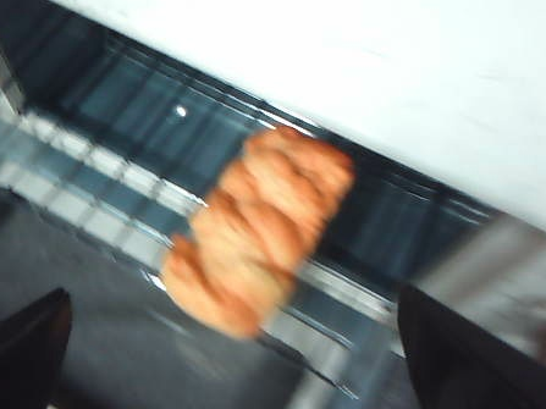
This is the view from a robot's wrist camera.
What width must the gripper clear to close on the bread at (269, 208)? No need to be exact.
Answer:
5 cm or so.
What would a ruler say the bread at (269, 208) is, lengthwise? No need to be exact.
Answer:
About 9 cm, I think.
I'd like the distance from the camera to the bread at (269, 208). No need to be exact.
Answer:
It's about 24 cm away.
